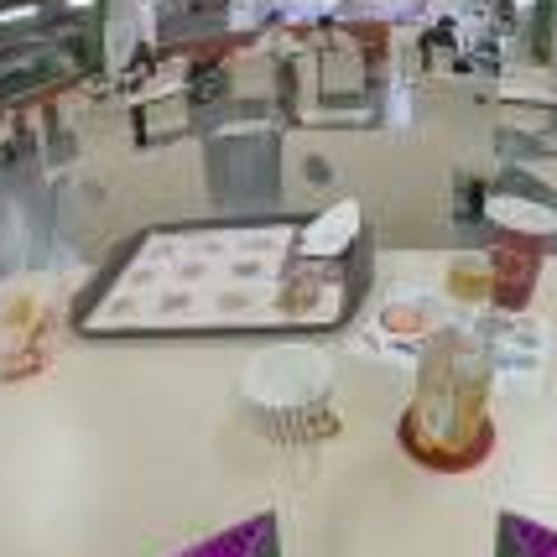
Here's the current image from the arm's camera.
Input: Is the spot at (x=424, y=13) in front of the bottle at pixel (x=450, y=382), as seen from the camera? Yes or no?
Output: No
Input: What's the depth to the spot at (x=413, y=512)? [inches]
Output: 12.6 inches
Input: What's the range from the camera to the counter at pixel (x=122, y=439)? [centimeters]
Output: 43.2 centimeters
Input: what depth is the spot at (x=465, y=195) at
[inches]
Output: 98.5 inches
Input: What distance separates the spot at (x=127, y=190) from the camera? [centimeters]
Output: 96.4 centimeters
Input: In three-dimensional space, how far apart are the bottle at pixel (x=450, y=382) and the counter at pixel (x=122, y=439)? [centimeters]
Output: 33.0 centimeters
